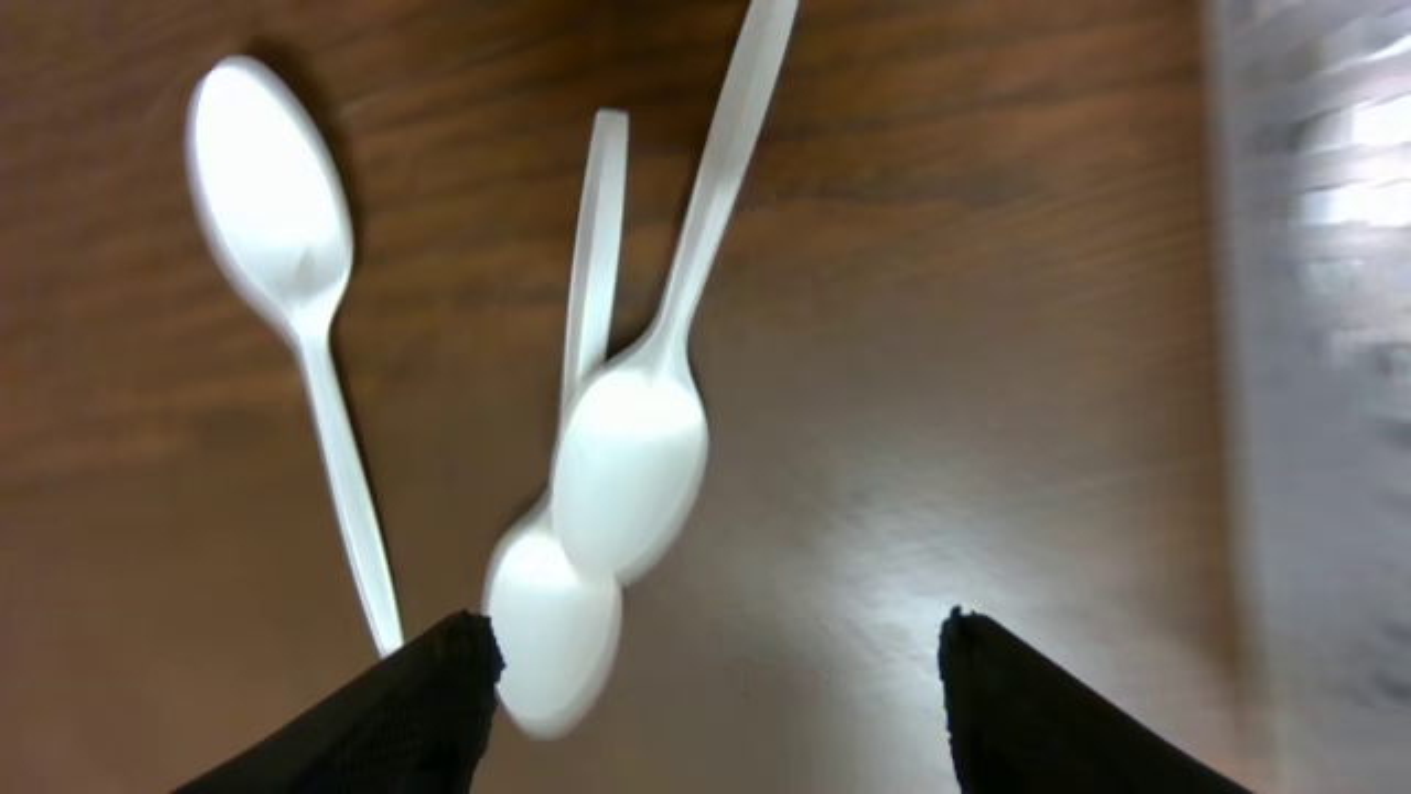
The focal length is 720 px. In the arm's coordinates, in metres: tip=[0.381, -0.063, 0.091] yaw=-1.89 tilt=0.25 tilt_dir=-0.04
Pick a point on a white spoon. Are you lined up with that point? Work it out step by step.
White spoon: at (267, 190)
Going straight down, the gripper lands at: (734, 442)
Gap right in the picture ≈ -0.114 m
Gap up in the picture ≈ 0.064 m
Picture right, in the arm's axes = (cos(yaw), sin(yaw)) = (cos(-1.89), sin(-1.89)) = (-0.314, -0.949)
Picture up, in the arm's axes = (-sin(yaw), cos(yaw)) = (0.949, -0.314)
Move = gap right · picture right + gap up · picture up = -0.114 · (-0.314, -0.949) + 0.064 · (0.949, -0.314) = (0.097, 0.088) m
Target = tip + move = (0.381, -0.063) + (0.097, 0.088) = (0.478, 0.025) m
Length of the move = √(0.097² + 0.088²) = 0.131 m
Lined up (within 0.02 m)? 0.131 ≥ 0.02, so no
